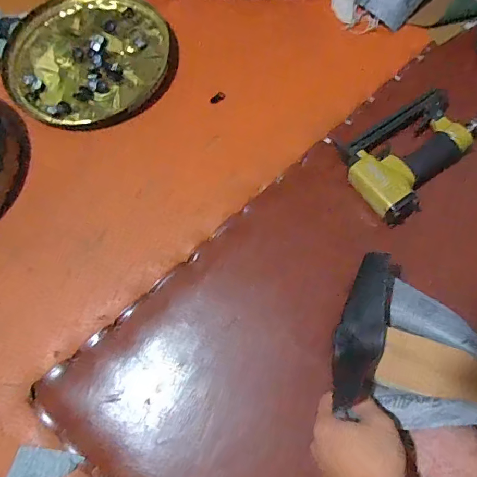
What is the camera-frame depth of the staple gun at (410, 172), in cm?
58.4
